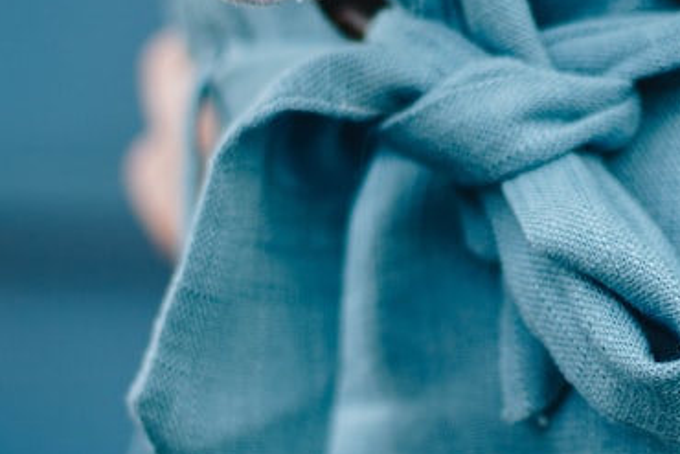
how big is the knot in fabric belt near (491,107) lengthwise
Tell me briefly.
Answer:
The physical length of the knot in fabric belt near (491,107) comes to roughly 3.9 cm.
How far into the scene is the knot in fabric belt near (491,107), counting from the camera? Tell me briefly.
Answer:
The camera sees the knot in fabric belt near (491,107) at a depth of 33.6 cm.
